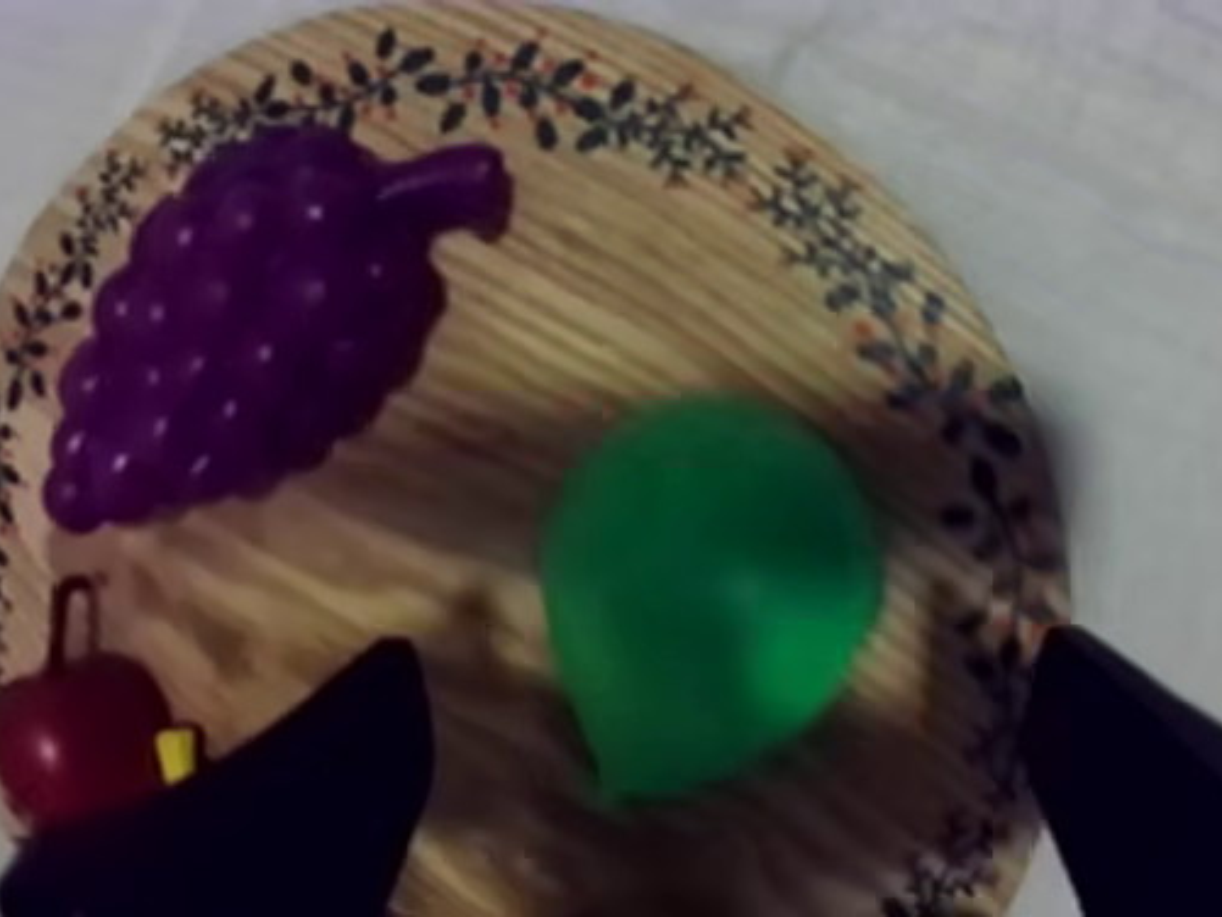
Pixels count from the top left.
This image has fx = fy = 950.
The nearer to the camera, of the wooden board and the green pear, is the green pear.
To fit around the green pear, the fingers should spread 7 cm.
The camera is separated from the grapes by 17 cm.
